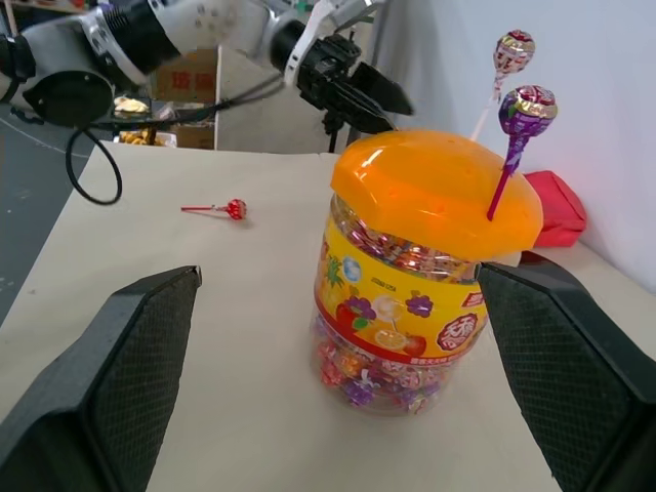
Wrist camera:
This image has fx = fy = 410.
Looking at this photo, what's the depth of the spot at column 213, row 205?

0.571 m.

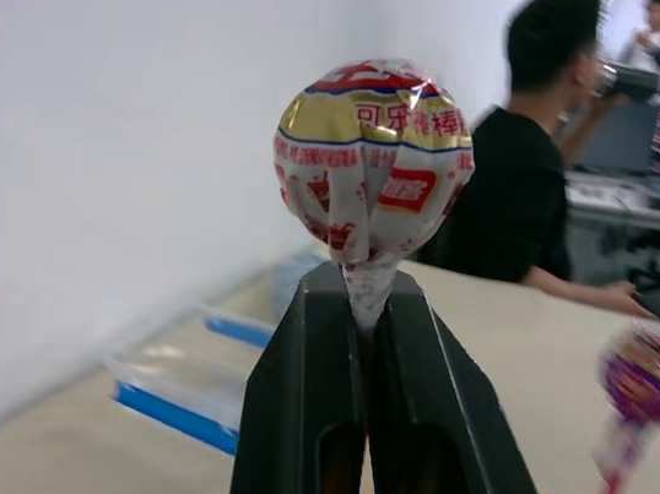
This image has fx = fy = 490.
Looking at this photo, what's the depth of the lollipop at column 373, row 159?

0.067 m.

